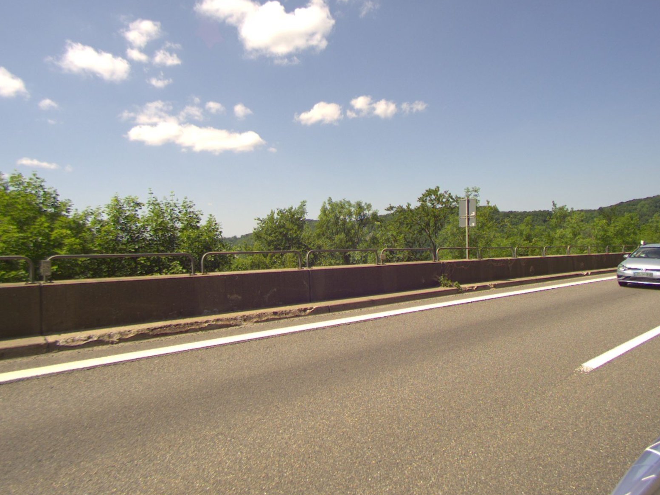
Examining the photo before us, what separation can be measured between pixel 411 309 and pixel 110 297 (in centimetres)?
583

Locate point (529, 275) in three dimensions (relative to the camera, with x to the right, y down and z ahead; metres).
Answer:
(7.29, 0.99, 15.63)

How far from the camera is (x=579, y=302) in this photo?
10468 millimetres

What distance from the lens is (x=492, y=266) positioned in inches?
567

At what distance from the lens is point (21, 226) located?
10.9m

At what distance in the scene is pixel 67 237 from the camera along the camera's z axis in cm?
1037

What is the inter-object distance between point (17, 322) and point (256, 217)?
18.4 meters

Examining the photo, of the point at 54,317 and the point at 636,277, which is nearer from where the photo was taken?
the point at 54,317

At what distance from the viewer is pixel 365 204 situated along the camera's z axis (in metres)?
30.6

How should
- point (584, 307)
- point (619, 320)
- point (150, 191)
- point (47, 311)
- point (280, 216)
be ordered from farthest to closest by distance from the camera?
point (280, 216)
point (150, 191)
point (584, 307)
point (619, 320)
point (47, 311)

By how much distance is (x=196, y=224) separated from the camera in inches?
569

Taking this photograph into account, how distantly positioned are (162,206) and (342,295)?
778 centimetres

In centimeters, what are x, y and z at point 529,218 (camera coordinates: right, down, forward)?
(1595, -223, 3413)

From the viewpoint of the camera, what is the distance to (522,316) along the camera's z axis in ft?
27.7

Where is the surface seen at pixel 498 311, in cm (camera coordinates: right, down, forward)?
(355, 130, 901)

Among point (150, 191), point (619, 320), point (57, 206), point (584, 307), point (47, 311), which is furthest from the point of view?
point (150, 191)

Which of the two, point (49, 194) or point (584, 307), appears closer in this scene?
point (584, 307)

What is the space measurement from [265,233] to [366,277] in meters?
12.8

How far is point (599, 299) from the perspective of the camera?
1096 cm

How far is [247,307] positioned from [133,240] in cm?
708

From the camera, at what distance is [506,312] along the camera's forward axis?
9.01 meters

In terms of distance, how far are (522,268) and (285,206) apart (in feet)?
42.8
